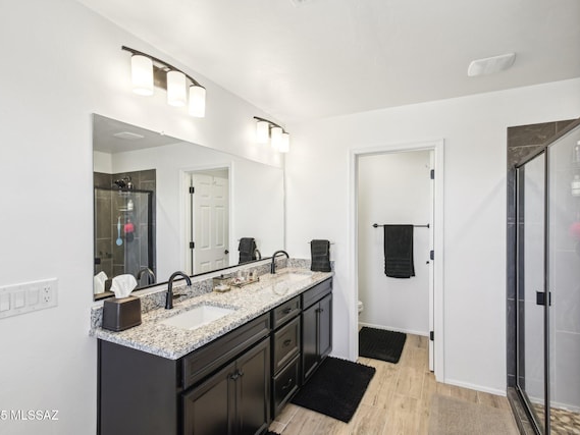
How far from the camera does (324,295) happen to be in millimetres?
2801

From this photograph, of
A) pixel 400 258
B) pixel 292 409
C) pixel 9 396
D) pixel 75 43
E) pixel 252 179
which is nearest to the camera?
pixel 9 396

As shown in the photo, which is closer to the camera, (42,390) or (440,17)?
(42,390)

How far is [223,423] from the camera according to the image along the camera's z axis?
1542mm

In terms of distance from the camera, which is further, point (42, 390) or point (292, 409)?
point (292, 409)

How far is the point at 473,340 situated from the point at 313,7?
268 centimetres

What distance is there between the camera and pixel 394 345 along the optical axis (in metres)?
3.27

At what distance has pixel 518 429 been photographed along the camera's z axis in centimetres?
201

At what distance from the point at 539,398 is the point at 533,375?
0.57ft

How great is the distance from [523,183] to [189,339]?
8.25 feet

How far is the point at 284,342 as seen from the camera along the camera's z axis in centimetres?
213

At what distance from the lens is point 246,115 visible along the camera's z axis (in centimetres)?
266

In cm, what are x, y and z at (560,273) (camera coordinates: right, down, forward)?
(164, 34, 180)

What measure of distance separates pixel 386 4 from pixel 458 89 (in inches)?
49.4

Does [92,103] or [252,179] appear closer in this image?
[92,103]

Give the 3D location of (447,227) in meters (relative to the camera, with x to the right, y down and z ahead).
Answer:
(1.35, 0.09, 2.54)

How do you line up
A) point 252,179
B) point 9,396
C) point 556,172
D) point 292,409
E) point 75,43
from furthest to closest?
1. point 252,179
2. point 292,409
3. point 556,172
4. point 75,43
5. point 9,396

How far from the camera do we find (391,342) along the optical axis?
3349 millimetres

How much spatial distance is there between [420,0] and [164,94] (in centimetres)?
148

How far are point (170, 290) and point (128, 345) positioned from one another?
17.5 inches

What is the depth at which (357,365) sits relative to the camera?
2.84 metres

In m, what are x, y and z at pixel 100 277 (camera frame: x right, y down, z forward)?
(-0.96, 0.31, 1.55)

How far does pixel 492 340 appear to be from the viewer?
2417 mm
